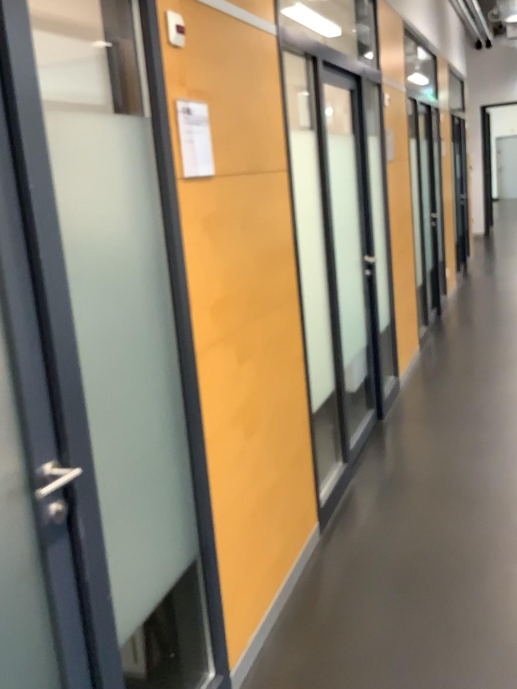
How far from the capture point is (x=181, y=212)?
2.11 metres

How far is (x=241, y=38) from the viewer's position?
2.58m

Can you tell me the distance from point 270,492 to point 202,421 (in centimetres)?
66

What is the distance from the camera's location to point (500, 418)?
455cm

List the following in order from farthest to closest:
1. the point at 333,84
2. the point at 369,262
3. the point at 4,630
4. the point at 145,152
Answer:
the point at 369,262
the point at 333,84
the point at 145,152
the point at 4,630

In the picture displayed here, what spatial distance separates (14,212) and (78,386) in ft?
1.28

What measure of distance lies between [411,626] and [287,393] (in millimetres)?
929

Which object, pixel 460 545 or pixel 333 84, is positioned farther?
pixel 333 84

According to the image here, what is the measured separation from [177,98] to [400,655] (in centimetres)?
187

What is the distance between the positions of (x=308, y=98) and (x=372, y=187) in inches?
42.4

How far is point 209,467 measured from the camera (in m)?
2.28

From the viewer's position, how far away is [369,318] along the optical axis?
4539 millimetres

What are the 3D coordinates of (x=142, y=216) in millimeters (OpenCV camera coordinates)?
(-298, -330, 1954)

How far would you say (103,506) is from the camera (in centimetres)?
174

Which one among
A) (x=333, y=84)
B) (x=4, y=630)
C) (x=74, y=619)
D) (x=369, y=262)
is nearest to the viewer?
(x=4, y=630)

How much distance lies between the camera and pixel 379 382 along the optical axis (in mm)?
4702

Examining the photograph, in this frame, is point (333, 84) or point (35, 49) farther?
point (333, 84)

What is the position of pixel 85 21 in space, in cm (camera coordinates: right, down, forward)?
(-55, -103, 239)

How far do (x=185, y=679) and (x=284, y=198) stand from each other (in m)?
1.71

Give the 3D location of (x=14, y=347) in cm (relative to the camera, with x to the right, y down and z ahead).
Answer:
(-47, 0, 147)

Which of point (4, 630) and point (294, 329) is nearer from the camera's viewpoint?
point (4, 630)

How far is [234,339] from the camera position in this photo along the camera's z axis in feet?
8.14

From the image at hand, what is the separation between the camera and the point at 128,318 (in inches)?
73.6
